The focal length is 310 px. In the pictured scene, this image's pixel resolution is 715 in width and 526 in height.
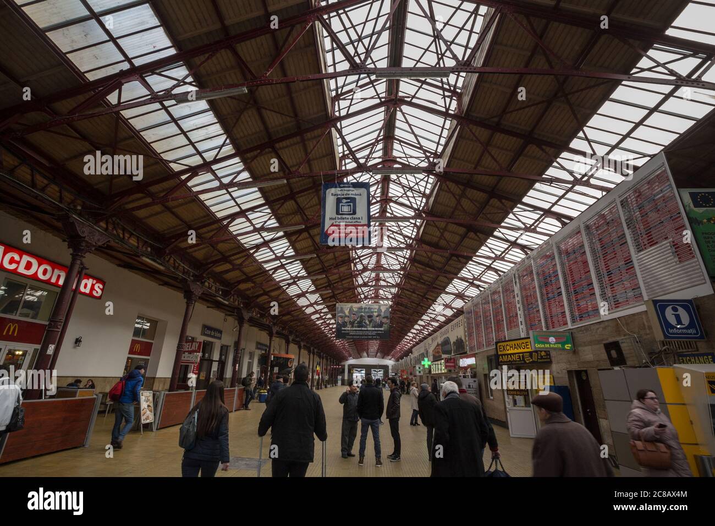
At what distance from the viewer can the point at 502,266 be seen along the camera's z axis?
19.6 meters

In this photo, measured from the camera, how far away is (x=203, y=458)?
134 inches

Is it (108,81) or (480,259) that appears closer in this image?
(108,81)

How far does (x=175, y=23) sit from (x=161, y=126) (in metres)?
3.05

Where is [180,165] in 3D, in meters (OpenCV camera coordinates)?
(-6.03, -3.32, 10.39)

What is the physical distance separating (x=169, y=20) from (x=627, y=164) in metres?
13.6

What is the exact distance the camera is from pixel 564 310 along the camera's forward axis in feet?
35.3

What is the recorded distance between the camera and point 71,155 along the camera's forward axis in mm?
9023

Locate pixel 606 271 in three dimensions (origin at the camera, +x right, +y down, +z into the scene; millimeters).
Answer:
(7042, 241, 8625)

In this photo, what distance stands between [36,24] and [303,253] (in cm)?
1504

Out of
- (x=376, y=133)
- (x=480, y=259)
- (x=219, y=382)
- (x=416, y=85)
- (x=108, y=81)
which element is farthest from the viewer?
(x=480, y=259)

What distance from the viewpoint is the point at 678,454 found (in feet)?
12.0

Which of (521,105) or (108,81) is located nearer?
(108,81)

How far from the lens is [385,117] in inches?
479

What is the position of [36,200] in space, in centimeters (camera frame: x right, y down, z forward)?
(-996, -194, 948)

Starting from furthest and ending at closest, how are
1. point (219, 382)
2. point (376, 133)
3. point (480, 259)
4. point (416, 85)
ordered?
point (480, 259) > point (376, 133) > point (416, 85) > point (219, 382)

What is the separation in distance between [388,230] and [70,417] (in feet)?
56.6

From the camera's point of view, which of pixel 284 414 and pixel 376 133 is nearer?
pixel 284 414

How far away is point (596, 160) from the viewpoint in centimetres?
1026

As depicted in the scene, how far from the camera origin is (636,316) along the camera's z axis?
7.60 m

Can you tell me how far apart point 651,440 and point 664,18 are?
8.63 meters

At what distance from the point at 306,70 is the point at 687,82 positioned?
29.6ft

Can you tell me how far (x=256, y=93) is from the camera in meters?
9.12
